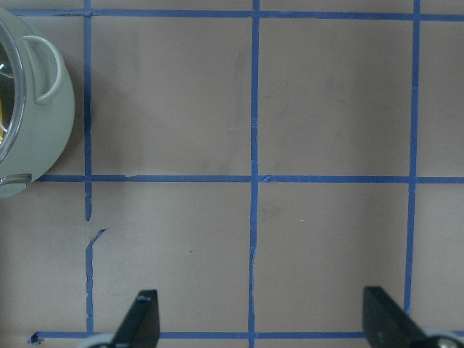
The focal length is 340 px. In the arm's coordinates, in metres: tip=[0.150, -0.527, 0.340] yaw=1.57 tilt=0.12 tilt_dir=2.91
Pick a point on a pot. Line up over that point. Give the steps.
Pot: pixel (36, 87)
Spot straight below the gripper: (238, 217)
Offset right in the image ≈ -0.218 m
Offset up in the image ≈ 0.161 m
Image right, in the arm's axes = (cos(yaw), sin(yaw)) = (cos(1.57), sin(1.57)) = (0.001, 1.000)
Image up, in the arm's axes = (-sin(yaw), cos(yaw)) = (-1.000, 0.001)
Move = offset right · image right + offset up · image up = -0.218 · (0.001, 1.000) + 0.161 · (-1.000, 0.001) = (-0.161, -0.218) m
New position = tip + move = (0.150, -0.527) + (-0.161, -0.218) = (-0.011, -0.745) m
Distance to move = √((-0.161)² + (-0.218)²) = 0.271 m
Lined up before moving (within 0.02 m)? 0.271 ≥ 0.02, so no
